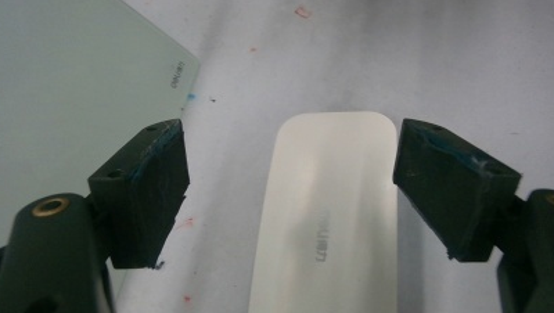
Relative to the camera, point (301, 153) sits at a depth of 158 mm.
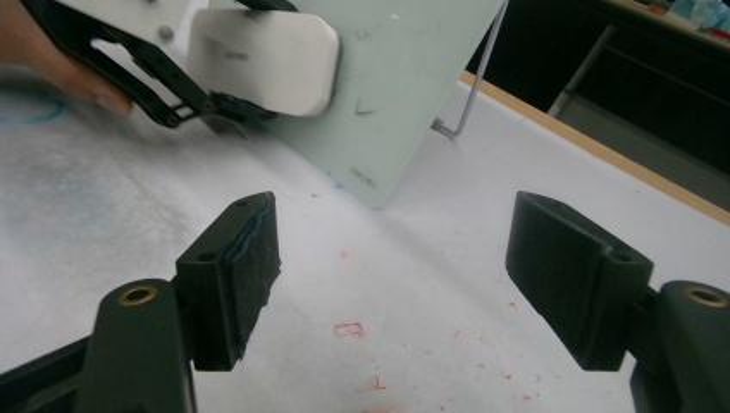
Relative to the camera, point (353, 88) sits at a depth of 246 mm.
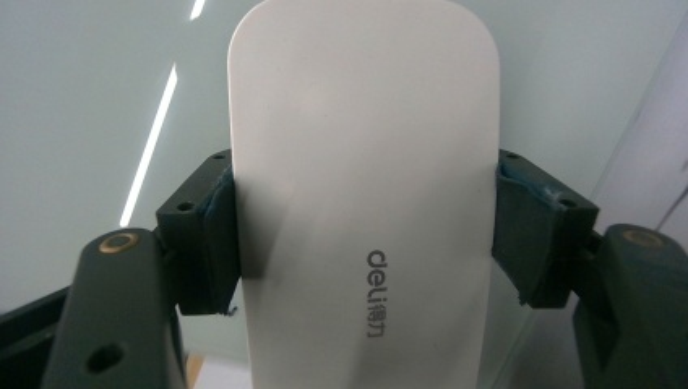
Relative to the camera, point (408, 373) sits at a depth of 96 mm.
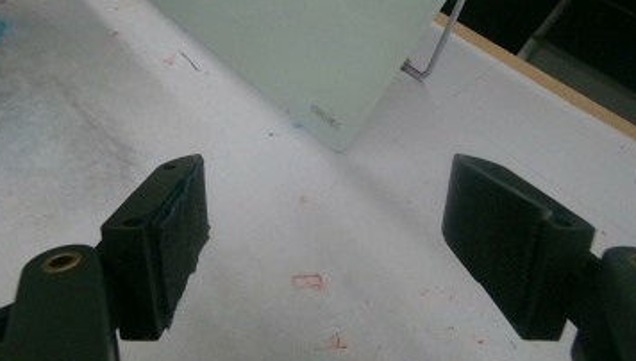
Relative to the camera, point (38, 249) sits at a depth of 146 mm.
